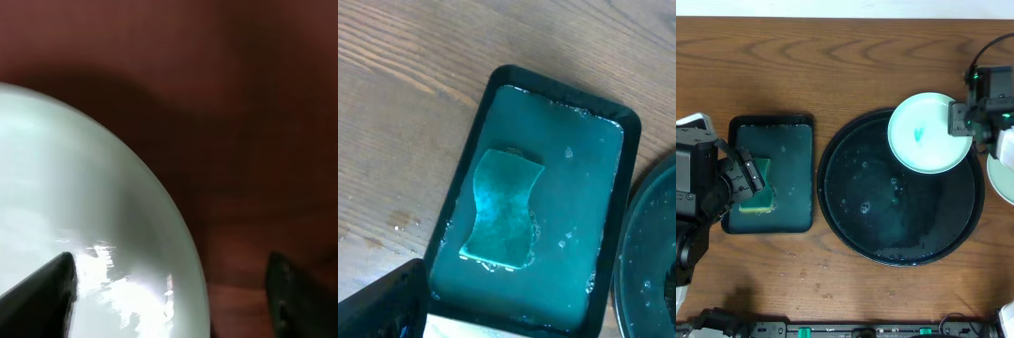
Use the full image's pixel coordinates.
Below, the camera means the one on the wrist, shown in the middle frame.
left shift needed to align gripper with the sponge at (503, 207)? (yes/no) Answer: yes
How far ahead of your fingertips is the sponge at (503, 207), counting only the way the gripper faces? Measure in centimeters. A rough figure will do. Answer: 20 centimeters
